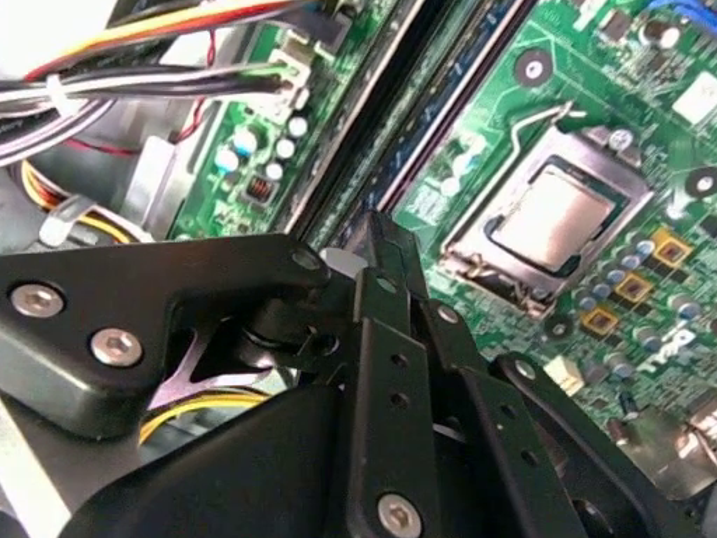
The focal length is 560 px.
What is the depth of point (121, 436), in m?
0.08
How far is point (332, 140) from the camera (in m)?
0.17
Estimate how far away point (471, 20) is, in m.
0.17
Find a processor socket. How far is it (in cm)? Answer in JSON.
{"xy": [545, 217], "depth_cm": 19.6}
